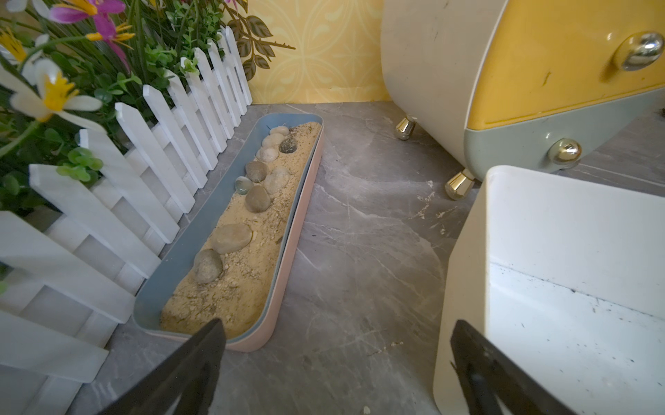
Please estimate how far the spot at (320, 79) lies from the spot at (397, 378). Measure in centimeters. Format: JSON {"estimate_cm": 44.4}
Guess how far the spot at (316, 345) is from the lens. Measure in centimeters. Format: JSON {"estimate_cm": 17.4}
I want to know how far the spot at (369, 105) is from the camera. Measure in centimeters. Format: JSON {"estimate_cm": 42.8}
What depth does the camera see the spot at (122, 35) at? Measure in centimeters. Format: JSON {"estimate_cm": 15.0}
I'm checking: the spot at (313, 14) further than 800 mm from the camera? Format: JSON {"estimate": false}
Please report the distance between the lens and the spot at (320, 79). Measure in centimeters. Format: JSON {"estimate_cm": 44.5}
